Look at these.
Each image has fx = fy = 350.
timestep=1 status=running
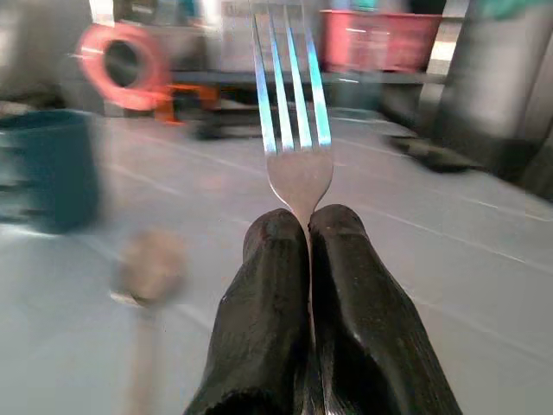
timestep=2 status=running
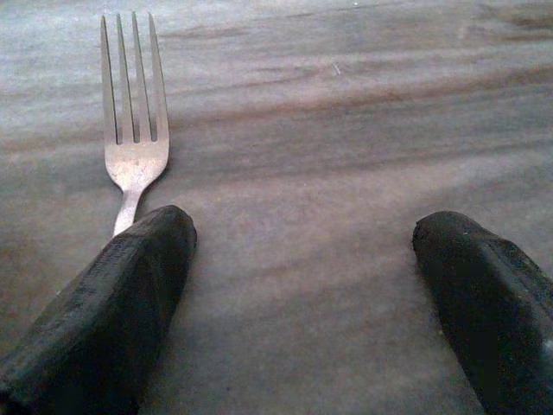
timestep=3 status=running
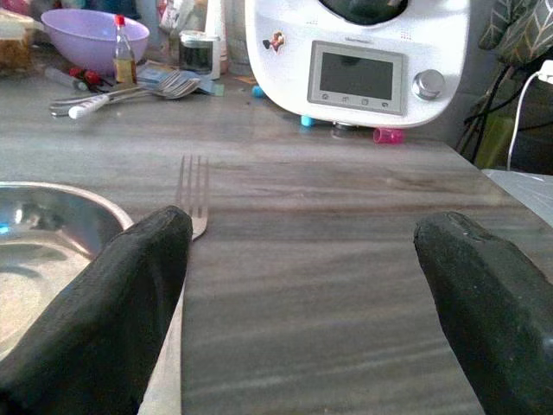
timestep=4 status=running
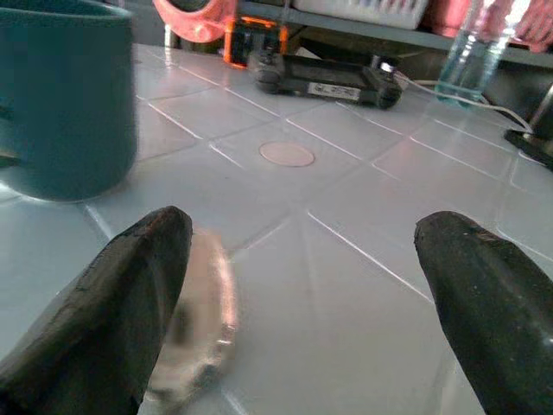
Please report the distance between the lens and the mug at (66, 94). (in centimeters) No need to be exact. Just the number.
15

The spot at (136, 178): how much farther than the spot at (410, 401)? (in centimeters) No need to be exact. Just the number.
10

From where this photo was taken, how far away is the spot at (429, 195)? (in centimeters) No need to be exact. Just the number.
27

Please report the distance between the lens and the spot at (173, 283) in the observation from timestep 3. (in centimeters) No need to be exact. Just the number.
9

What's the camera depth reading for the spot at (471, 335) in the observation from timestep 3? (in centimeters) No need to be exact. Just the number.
7

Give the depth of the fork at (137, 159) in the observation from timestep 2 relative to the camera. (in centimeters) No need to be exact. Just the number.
12

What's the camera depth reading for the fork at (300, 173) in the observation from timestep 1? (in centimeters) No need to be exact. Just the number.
11

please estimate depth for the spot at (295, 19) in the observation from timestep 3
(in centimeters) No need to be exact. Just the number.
44

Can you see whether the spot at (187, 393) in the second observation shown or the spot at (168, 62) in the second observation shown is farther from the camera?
spot at (168, 62) in the second observation shown

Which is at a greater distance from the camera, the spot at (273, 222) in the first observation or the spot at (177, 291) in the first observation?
spot at (177, 291) in the first observation

